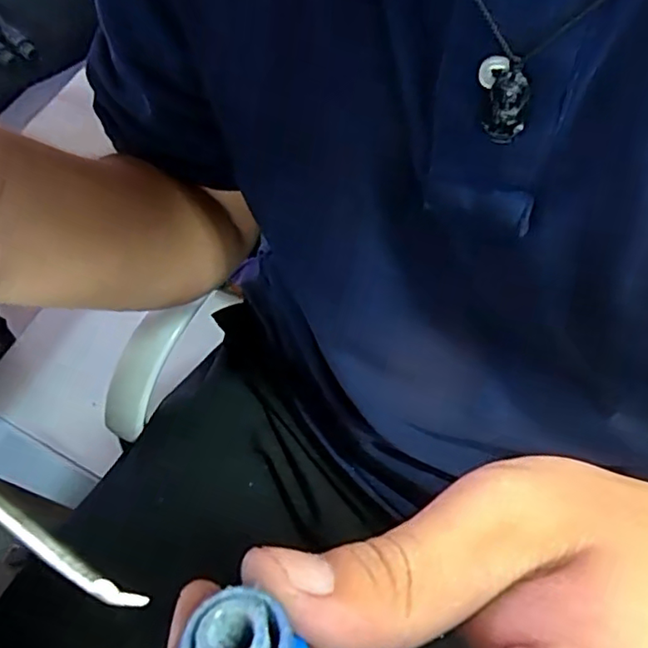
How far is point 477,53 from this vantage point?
7.12 inches

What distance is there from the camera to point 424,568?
4.24 inches

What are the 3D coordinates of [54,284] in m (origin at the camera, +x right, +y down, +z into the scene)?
(-0.101, -0.015, 0.213)

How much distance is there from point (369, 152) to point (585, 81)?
0.082 meters

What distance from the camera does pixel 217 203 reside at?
350mm

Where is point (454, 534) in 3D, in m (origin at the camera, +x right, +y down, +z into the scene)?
(0.024, 0.040, 0.112)

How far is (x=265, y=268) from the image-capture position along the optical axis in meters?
0.451

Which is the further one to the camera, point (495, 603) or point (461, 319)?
point (461, 319)

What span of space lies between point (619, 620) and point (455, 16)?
163mm

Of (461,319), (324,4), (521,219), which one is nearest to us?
(324,4)

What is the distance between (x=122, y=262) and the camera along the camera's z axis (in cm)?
25.9

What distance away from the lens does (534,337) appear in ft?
0.865

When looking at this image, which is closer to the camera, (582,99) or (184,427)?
(582,99)

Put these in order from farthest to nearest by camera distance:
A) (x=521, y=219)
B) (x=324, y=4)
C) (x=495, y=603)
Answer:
(x=521, y=219)
(x=324, y=4)
(x=495, y=603)

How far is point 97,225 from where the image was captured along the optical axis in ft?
0.780

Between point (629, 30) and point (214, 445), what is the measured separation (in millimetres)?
343

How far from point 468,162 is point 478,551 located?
0.480ft

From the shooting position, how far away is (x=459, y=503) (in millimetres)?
118

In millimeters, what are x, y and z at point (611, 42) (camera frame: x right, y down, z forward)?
(82, -80, 165)

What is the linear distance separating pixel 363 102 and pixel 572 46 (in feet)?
0.245

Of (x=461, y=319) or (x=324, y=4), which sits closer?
(x=324, y=4)

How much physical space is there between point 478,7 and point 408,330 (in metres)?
0.166

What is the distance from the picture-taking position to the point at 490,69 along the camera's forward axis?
0.601ft
